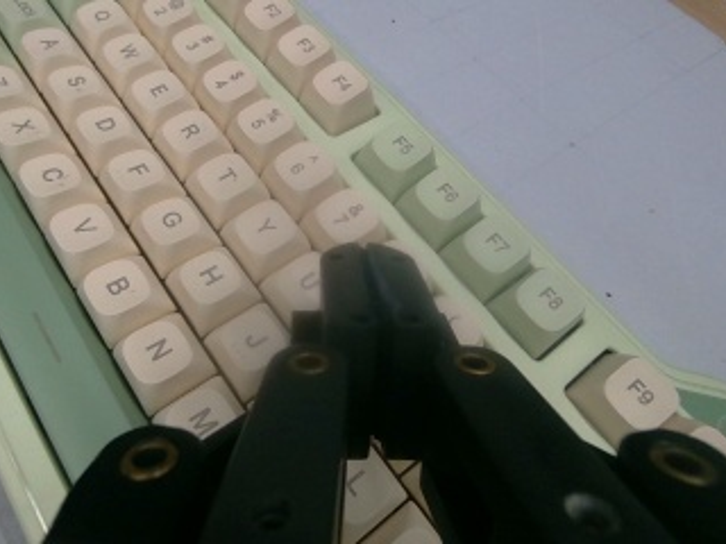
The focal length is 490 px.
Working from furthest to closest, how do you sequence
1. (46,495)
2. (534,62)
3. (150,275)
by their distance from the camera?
(534,62), (150,275), (46,495)

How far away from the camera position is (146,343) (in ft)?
0.345

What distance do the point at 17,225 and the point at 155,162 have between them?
0.037m

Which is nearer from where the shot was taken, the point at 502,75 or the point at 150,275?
the point at 150,275

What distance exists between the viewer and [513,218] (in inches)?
5.39

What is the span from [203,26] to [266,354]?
10.8 centimetres

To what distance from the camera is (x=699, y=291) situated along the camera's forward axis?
19.2cm

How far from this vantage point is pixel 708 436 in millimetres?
97

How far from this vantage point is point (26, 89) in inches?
5.21

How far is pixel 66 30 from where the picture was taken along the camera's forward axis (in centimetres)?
15.1

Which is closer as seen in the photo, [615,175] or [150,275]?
[150,275]

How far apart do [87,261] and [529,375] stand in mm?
110

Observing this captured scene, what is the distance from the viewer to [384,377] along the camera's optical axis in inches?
3.14

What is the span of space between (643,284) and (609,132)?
0.256 feet

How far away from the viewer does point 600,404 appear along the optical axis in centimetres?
11.9

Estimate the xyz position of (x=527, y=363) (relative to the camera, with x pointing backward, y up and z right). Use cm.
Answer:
(-12.5, -2.3, 4.0)

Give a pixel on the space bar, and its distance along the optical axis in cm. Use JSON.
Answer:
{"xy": [10, 266], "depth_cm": 10.8}

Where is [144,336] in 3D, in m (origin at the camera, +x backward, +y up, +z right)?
(-0.106, -0.014, -0.049)
